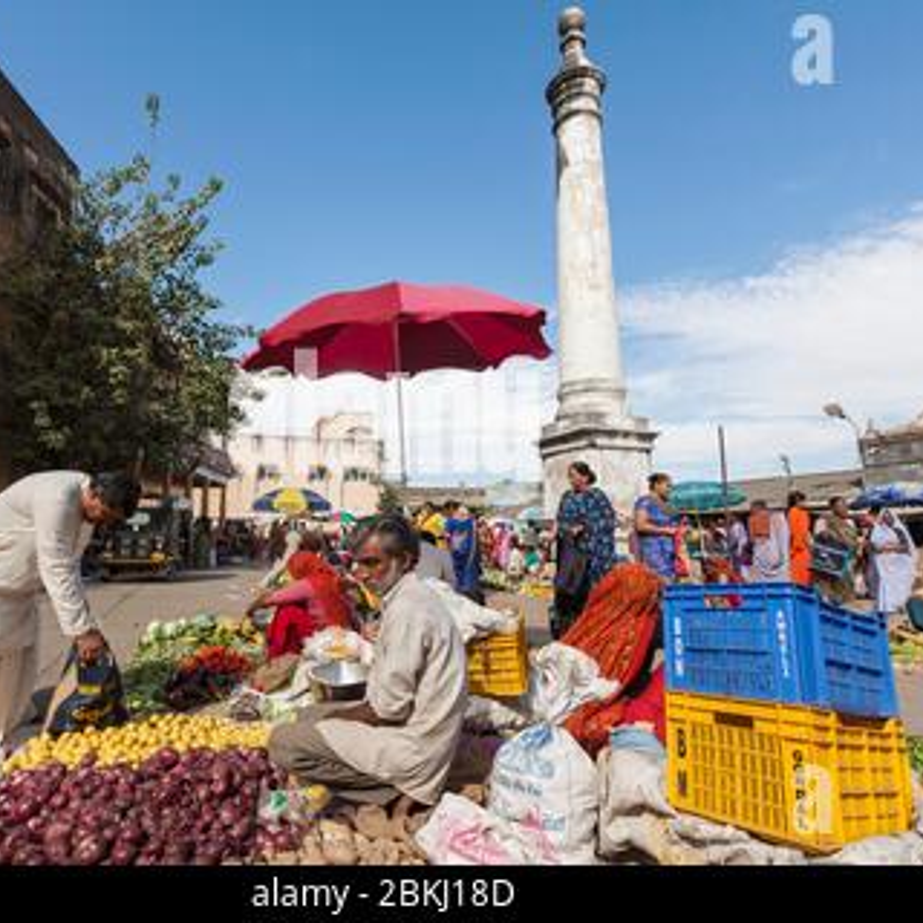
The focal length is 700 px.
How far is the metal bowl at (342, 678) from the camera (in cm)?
416.6
